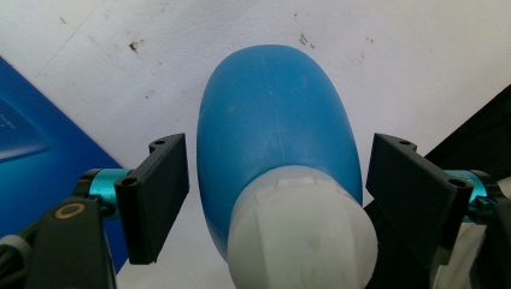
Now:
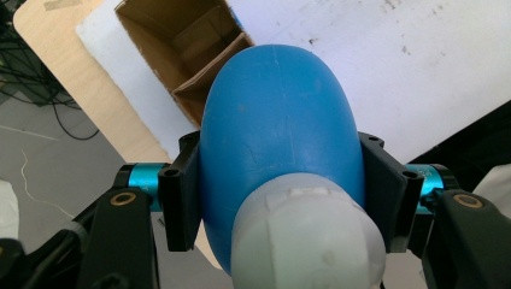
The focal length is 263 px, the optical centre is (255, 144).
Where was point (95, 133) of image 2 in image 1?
out of view
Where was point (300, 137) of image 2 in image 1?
moved
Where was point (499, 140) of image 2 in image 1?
[472, 153]
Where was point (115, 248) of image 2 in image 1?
on the gripper
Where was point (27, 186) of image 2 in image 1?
out of view
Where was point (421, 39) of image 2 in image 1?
[328, 19]
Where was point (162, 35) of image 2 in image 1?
out of view
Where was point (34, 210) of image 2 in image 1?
out of view
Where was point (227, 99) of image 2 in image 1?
moved
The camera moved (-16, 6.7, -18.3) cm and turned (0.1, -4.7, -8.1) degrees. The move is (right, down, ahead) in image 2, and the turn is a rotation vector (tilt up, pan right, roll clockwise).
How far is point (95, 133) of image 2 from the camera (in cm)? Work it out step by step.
Match in image 1: out of view, so can't triangulate
Depth ≈ 120.7 cm
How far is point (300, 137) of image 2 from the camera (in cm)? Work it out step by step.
Match in image 1: it moved, so can't triangulate
Depth ≈ 8.3 cm
